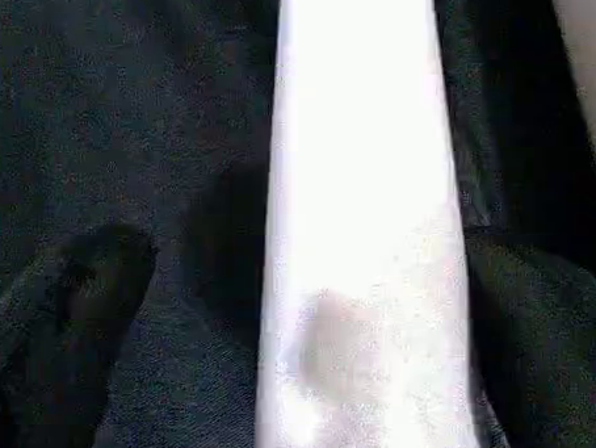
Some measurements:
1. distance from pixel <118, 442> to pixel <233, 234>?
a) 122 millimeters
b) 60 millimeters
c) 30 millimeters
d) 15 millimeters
b
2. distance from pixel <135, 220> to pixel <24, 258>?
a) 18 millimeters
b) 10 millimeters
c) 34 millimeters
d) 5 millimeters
c
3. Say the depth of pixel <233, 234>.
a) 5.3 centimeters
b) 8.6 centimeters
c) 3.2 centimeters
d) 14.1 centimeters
d
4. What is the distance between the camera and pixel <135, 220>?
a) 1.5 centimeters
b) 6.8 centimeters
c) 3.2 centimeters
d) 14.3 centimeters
d
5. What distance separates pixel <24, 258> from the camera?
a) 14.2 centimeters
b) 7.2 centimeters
a
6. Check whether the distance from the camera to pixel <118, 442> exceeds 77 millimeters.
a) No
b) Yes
b
